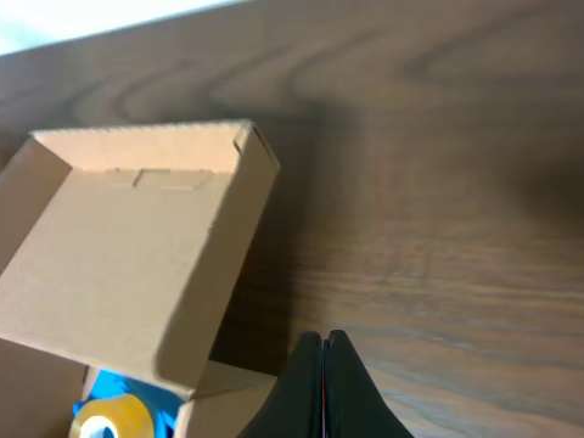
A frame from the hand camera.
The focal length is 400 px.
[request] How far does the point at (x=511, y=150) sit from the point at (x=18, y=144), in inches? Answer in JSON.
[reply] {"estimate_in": 21.0}
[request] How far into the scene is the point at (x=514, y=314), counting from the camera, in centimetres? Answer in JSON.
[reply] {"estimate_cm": 21.7}
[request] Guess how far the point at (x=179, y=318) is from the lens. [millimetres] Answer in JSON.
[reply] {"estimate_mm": 188}
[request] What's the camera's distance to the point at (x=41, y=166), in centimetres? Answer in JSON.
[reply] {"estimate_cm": 30.8}
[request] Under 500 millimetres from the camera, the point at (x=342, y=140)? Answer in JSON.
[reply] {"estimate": true}
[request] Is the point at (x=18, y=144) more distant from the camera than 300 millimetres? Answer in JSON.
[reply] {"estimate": true}
